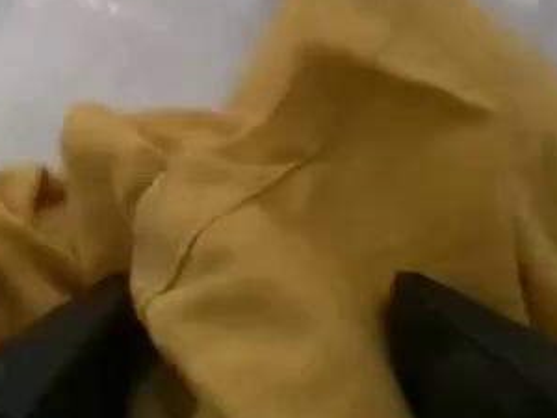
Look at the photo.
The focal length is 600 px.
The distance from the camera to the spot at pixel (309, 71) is 0.108 metres.
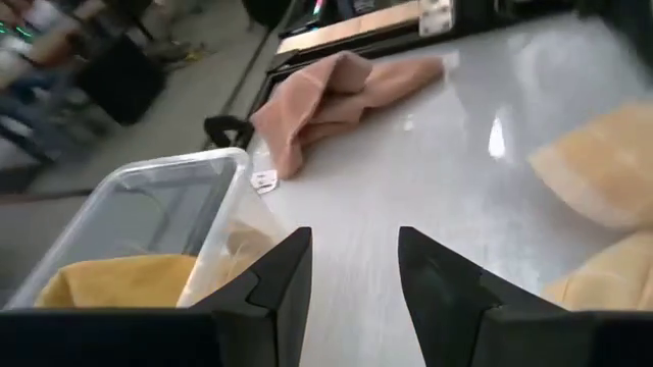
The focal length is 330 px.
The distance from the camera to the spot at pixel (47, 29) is 2.803 metres.
